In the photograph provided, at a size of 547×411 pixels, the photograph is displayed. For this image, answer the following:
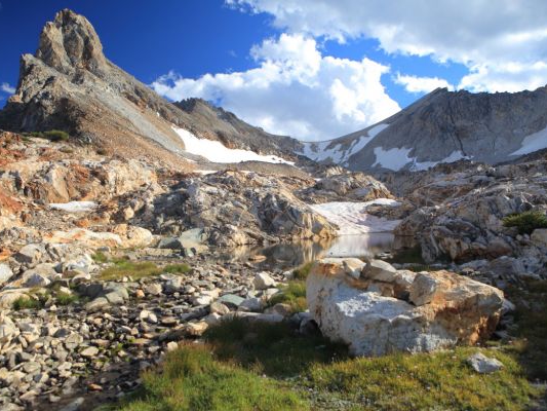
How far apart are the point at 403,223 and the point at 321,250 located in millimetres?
15874

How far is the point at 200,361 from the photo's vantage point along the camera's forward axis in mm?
7790

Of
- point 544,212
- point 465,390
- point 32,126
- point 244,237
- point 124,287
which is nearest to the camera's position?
point 465,390

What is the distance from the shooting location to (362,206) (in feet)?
223

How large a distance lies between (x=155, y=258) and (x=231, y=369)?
20021 millimetres

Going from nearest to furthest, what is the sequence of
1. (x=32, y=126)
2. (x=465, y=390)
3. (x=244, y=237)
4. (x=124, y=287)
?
(x=465, y=390) → (x=124, y=287) → (x=244, y=237) → (x=32, y=126)

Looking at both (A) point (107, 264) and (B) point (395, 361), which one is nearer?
(B) point (395, 361)

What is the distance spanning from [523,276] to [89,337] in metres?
13.4

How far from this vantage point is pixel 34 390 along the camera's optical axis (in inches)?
315

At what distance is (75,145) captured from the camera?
55.7 m

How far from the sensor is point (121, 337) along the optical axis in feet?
33.9

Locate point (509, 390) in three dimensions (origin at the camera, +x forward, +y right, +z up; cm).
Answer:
(644, 382, -300)

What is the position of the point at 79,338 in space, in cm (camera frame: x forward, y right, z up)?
(1032, -521, -357)

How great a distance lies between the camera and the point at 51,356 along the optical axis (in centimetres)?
941

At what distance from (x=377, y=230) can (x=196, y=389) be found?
175ft

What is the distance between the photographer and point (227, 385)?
692 centimetres

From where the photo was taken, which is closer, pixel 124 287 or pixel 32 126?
pixel 124 287

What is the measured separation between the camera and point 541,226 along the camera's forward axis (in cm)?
1665

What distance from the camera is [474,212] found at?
71.0 ft

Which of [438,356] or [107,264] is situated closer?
[438,356]

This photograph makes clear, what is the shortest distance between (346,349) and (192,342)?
365 centimetres

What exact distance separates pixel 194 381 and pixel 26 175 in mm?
41732

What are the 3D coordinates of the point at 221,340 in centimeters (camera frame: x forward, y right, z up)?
(925, -125, -322)
